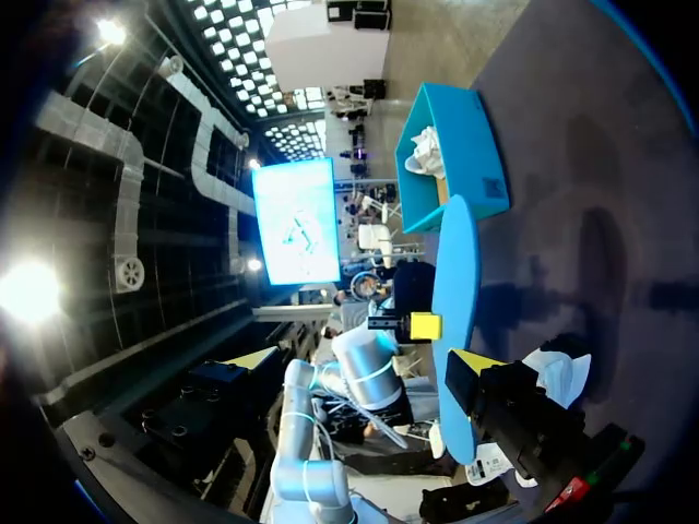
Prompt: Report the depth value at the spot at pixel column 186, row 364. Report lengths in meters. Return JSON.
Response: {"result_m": 3.576}

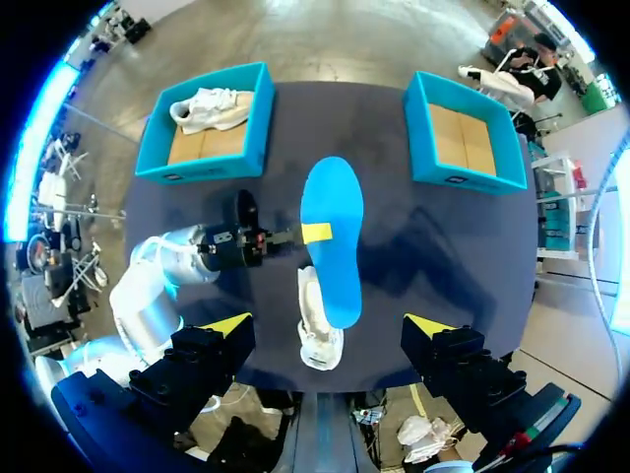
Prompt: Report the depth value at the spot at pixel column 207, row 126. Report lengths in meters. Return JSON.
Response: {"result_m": 0.476}

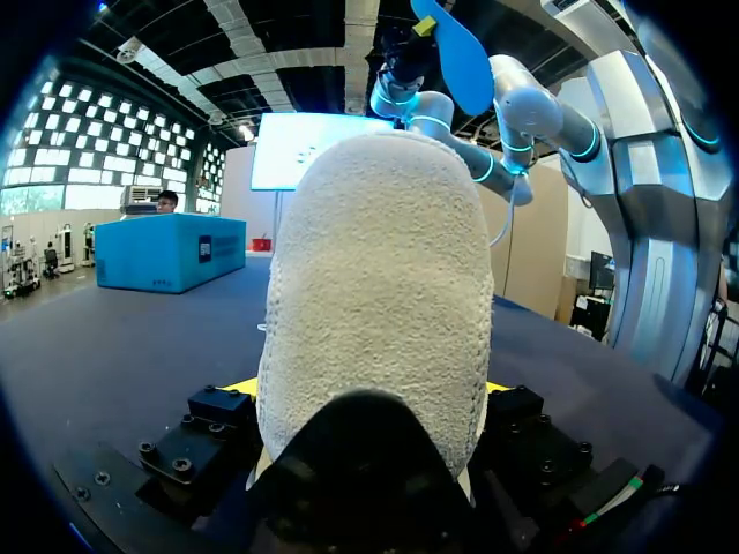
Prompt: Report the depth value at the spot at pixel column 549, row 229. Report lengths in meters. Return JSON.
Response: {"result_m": 2.144}

